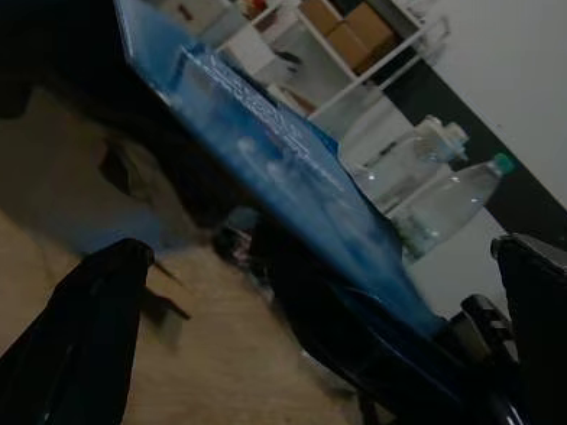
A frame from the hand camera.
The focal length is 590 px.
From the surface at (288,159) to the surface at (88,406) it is 8.2 centimeters.
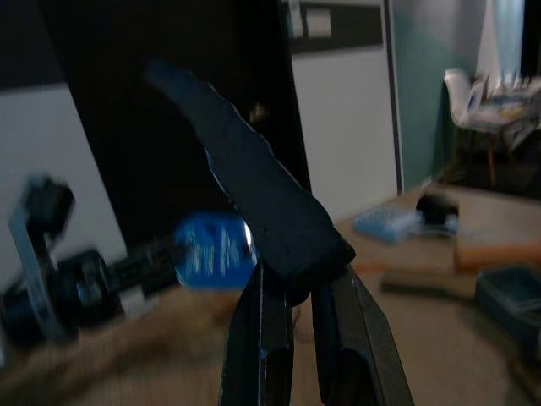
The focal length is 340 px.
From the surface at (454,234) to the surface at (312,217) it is 48.5 centimeters.
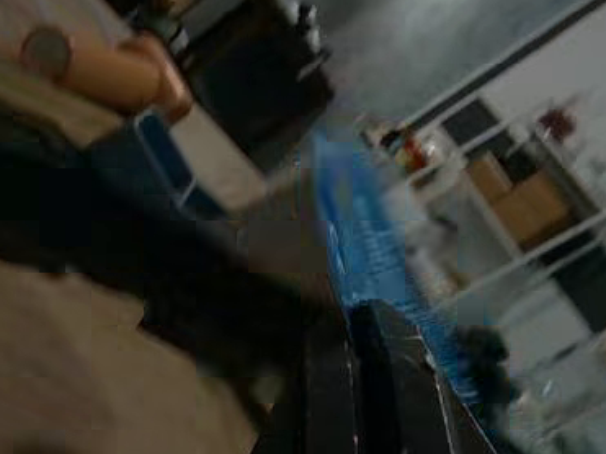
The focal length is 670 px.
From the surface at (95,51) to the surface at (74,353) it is 18.7 centimeters.
